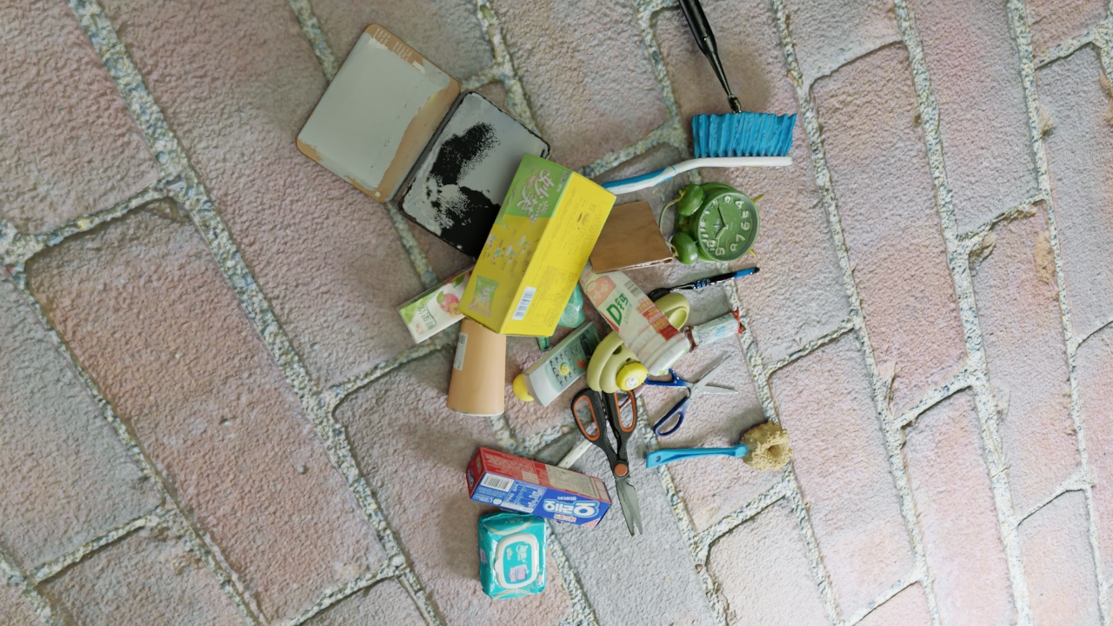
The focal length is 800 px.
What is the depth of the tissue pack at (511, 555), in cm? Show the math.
Edge pixels: (511, 512), (511, 598)
Actual span parallel to the image plane ≈ 12.4 cm
Apparent span = 598 − 512 = 86 px
Depth = focal length × actual span ÷ apparent span = 800 × 12.4 ÷ 86 = 115.3 cm
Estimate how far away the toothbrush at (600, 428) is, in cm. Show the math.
Edge pixels: (615, 391), (615, 477)
Actual span parallel to the image plane ≈ 12.6 cm
Apparent span = 477 − 391 = 86 px
Depth = focal length × actual span ÷ apparent span = 800 × 12.6 ÷ 86 = 117.2 cm
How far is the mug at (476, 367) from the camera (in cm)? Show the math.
Edge pixels: (486, 328), (473, 416)
Actual span parallel to the image plane ≈ 11.8 cm
Apparent span = √((486 − 473)² + (416 − 328)²) = 89 px
Depth = focal length × actual span ÷ apparent span = 800 × 11.8 ÷ 89 = 106.1 cm
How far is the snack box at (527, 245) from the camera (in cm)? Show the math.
Edge pixels: (573, 171), (498, 333)
Actual span parallel to the image plane ≈ 22.2 cm
Apparent span = √((573 − 498)² + (333 − 171)²) = 179 px
Depth = focal length × actual span ÷ apparent span = 800 × 22.2 ÷ 179 = 99.2 cm
